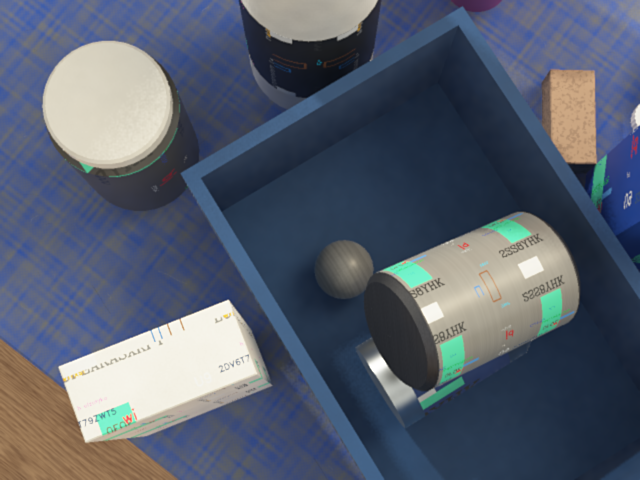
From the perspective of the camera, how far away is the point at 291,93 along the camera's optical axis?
0.743 meters

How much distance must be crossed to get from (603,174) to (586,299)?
86 millimetres

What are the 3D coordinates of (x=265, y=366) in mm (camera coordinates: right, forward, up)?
(-38, 758, -87)

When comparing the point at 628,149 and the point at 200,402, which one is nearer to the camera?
the point at 200,402

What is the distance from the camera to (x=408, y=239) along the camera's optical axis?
77.0 centimetres

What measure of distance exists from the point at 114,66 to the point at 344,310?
9.19 inches

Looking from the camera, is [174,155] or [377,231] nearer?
[174,155]

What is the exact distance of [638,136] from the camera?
649 millimetres

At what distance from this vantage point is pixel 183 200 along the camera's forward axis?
77.7cm

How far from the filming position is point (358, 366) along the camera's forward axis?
75.6 centimetres

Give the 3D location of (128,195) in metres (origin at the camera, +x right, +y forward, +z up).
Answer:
(-0.124, 0.716, 0.029)

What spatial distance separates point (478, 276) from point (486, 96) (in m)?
0.139

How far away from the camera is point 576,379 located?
2.475 feet

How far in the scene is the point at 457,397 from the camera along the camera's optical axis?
75.2 cm

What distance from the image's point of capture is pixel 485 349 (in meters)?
0.623

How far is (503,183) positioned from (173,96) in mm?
249

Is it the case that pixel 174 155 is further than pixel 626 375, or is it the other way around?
pixel 626 375
